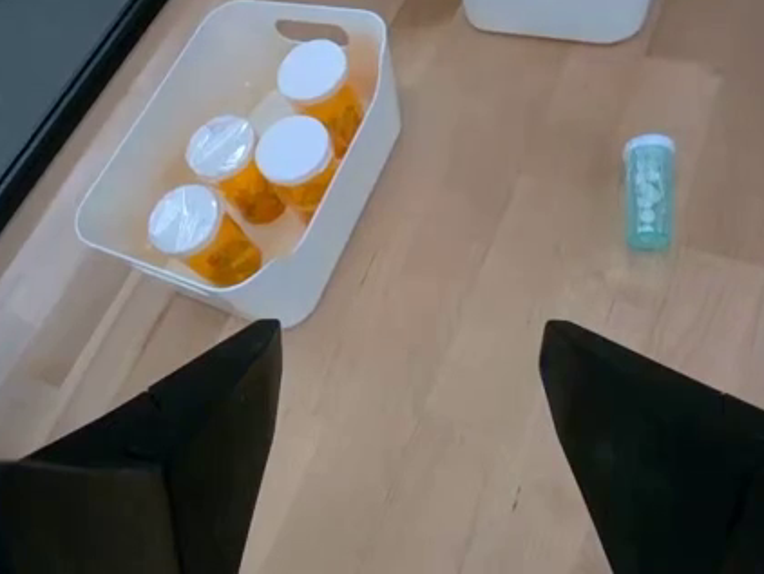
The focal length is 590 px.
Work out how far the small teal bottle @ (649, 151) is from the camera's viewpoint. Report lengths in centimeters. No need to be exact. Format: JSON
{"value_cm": 33}
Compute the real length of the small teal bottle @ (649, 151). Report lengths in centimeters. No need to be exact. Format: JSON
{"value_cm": 7}
